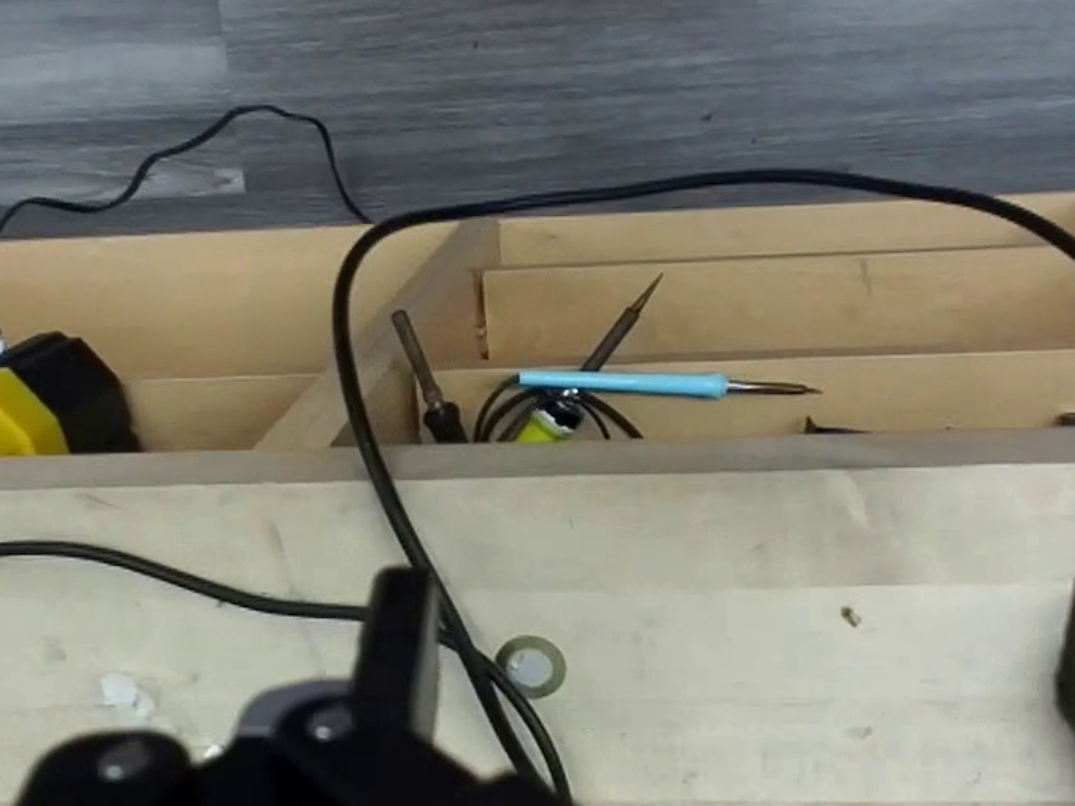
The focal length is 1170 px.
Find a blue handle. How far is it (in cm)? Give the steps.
Location: (702, 385)
Edge pixels: (517, 382), (727, 386)
Size in the image = √((727 − 517)² + (386 − 382)²) = 210 px
True size ≈ 12.5 cm
Depth = focal length × true size ÷ size in the image = 1170 × 12.5 ÷ 210 = 69.6 cm
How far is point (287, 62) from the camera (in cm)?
126.9
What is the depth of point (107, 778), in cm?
10.3
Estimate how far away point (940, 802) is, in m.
0.443
